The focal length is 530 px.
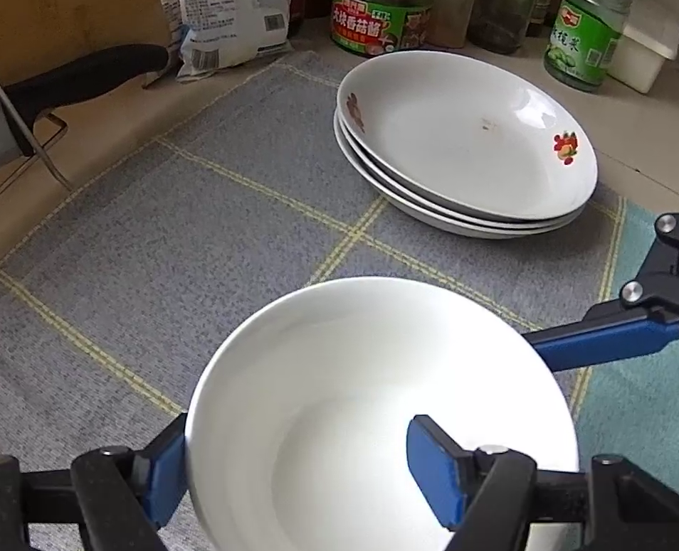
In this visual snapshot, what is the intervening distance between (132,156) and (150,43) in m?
0.080

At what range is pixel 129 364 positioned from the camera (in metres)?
0.238

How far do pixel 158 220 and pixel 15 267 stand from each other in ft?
0.298

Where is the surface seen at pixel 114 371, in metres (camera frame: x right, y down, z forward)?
(-0.107, 0.045, 0.235)

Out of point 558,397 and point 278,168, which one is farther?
point 278,168

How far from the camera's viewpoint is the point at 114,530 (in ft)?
0.224

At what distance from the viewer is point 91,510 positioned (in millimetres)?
74

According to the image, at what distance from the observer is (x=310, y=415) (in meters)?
0.161

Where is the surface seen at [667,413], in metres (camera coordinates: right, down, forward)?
(0.191, 0.077, 0.257)

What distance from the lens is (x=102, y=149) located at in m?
0.342

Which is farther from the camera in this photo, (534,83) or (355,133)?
(534,83)

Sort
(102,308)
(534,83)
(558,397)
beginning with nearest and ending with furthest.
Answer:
(558,397)
(102,308)
(534,83)

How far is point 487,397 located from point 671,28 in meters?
0.657

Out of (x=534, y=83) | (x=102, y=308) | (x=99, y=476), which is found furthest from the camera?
(x=534, y=83)

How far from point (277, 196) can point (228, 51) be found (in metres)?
0.170

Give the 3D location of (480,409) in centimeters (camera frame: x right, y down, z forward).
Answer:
(4.4, 4.1, 15.8)

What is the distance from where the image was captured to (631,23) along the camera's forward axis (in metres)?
0.490

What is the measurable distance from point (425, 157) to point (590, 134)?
0.684ft

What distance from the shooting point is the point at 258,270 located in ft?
0.937

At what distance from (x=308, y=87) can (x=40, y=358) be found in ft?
0.966

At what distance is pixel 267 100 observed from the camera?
0.396 meters

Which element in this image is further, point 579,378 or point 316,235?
point 316,235

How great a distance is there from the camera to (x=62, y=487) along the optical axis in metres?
0.086
